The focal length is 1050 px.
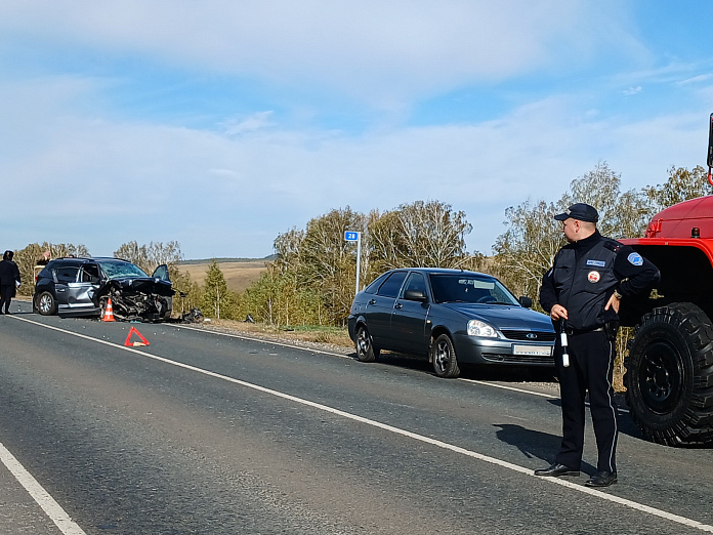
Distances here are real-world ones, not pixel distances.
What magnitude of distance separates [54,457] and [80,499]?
172 cm

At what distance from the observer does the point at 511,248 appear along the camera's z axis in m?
27.6

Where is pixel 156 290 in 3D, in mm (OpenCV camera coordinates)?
(-5727, 672, 30225)

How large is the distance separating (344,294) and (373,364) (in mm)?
26249

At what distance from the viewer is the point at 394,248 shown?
45.4m

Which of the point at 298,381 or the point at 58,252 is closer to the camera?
the point at 298,381

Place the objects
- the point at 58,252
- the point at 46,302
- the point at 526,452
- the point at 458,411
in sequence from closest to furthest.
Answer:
the point at 526,452
the point at 458,411
the point at 46,302
the point at 58,252

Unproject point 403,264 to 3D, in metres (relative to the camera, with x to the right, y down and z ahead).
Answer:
(2.01, -0.09, 45.12)

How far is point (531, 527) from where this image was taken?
20.8ft

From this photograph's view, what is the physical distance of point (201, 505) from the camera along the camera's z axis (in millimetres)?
6977

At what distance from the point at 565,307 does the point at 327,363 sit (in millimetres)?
10399

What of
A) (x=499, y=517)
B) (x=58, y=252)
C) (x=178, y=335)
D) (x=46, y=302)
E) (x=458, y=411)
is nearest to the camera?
(x=499, y=517)

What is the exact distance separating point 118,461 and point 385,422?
2987 millimetres

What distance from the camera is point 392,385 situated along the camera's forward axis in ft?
46.4

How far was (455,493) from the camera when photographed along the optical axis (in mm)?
7279

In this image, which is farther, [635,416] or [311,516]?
[635,416]

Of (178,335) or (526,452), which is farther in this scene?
(178,335)

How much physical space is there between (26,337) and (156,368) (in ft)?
25.1

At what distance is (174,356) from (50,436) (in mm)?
8493

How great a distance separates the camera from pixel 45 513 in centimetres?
674

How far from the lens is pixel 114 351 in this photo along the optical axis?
759 inches

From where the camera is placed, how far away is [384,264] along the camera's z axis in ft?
147

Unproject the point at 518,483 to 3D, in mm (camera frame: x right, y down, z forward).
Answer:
(1183, 1573, 7610)
